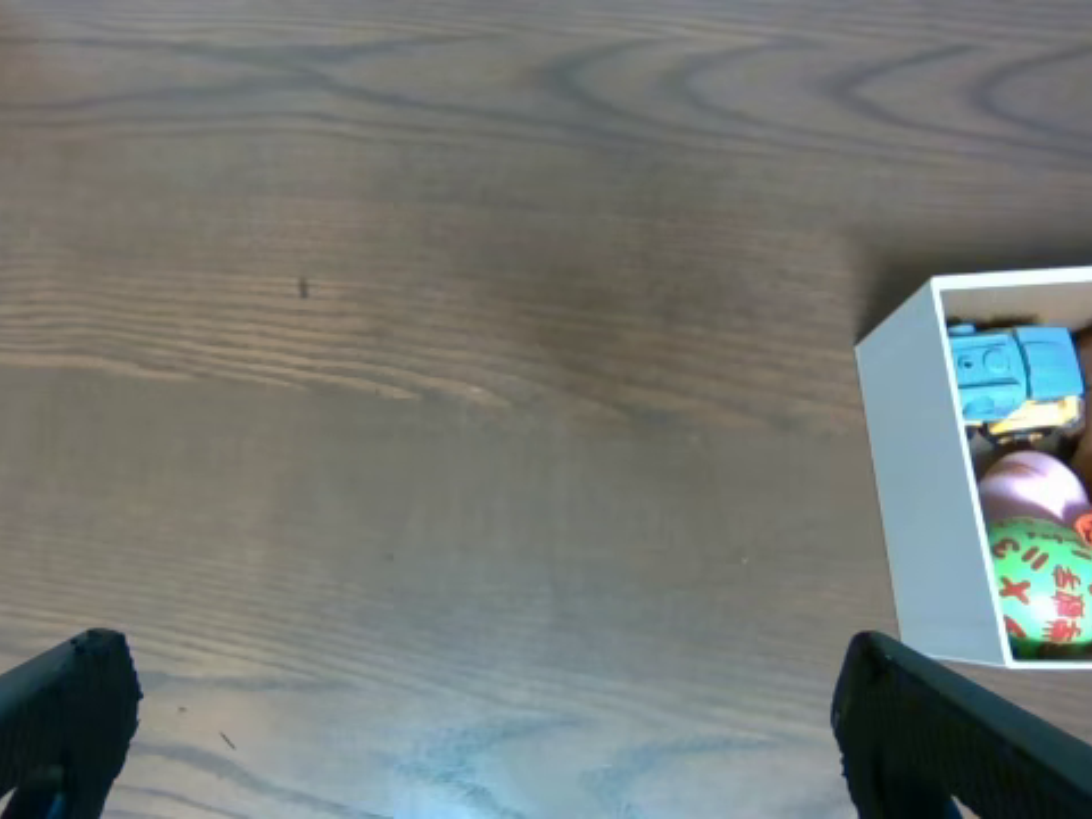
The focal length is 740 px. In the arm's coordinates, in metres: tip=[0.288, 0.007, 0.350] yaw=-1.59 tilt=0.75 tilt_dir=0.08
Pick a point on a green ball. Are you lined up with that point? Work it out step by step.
Green ball: pixel (1054, 583)
Going straight down, the gripper lands at: (524, 636)
Offset right in the image ≈ 0.240 m
Offset up in the image ≈ 0.024 m
Image right, in the arm's axes = (cos(yaw), sin(yaw)) = (cos(-1.59), sin(-1.59)) = (-0.019, -1.000)
Image up, in the arm's axes = (-sin(yaw), cos(yaw)) = (1.000, -0.019)
Move = offset right * image right + offset up * image up = 0.240 * (-0.019, -1.000) + 0.024 * (1.000, -0.019) = (0.019, -0.240) m
New position = tip + move = (0.288, 0.007) + (0.019, -0.240) = (0.307, -0.233) m
Length of the move = sqrt(0.019^2 + (-0.240)^2) = 0.241 m
Lined up (within 0.02 m)? 0.241 >= 0.02, so no
